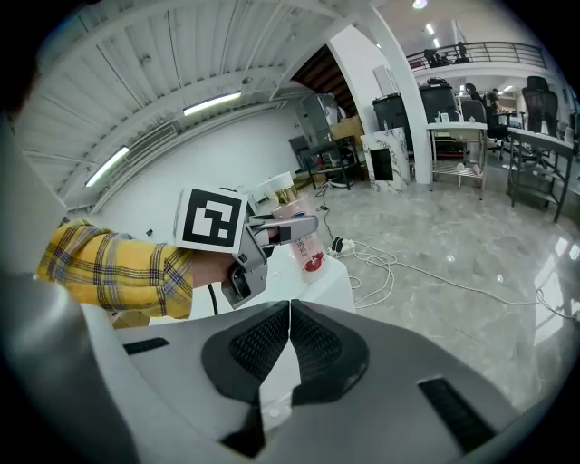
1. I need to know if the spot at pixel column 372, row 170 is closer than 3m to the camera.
Yep.
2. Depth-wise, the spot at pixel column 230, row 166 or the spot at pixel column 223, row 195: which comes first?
The spot at pixel column 223, row 195.
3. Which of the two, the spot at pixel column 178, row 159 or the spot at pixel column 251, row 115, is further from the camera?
The spot at pixel column 251, row 115.
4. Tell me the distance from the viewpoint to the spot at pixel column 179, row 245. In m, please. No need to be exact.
Roughly 0.1m.
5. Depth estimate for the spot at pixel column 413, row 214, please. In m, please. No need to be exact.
Roughly 1.1m.
